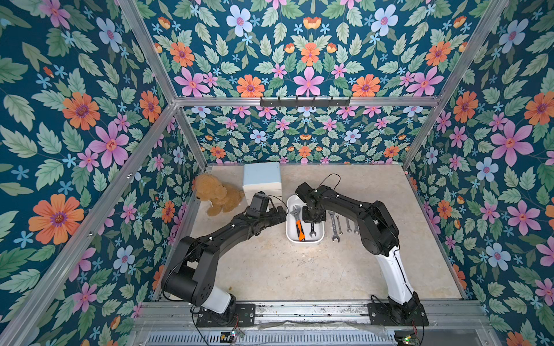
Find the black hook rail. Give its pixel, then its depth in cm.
(280, 103), 93.7 cm
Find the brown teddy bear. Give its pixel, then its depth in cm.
(222, 196), 92.1 cm
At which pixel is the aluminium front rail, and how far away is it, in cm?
(149, 323), 74.0 cm
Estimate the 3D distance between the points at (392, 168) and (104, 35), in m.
1.33
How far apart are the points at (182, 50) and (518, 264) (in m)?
1.35
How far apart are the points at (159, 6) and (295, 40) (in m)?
0.46
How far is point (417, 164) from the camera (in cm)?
115.8
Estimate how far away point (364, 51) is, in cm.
81.0
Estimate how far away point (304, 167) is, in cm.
122.8
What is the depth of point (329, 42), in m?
0.78
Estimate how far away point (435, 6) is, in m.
0.71
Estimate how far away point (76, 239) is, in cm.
52.6
